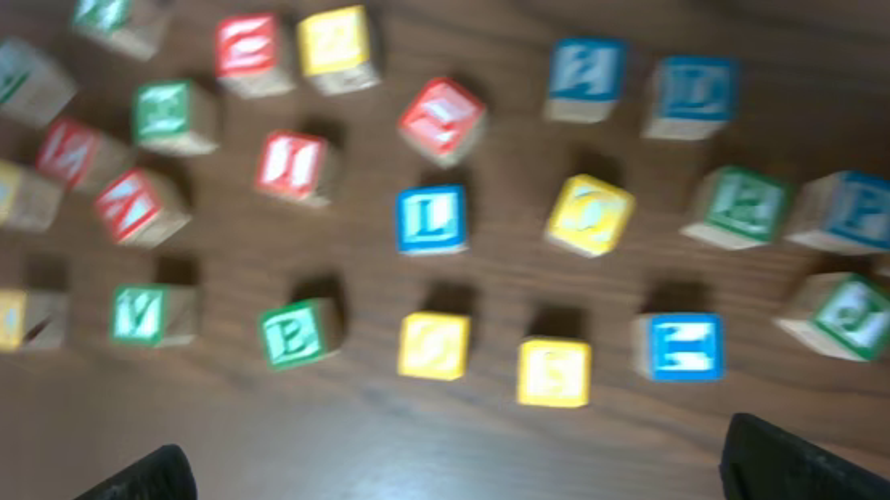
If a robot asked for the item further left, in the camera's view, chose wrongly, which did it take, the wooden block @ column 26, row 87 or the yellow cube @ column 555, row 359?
The yellow cube

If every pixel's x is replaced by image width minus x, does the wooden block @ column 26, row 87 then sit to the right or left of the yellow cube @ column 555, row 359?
Right

